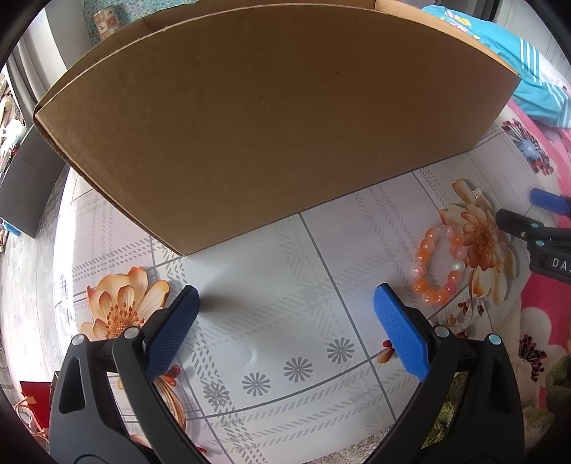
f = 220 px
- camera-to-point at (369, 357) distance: 10 cm
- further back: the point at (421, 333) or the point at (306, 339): The point at (306, 339)
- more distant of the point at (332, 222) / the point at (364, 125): The point at (332, 222)
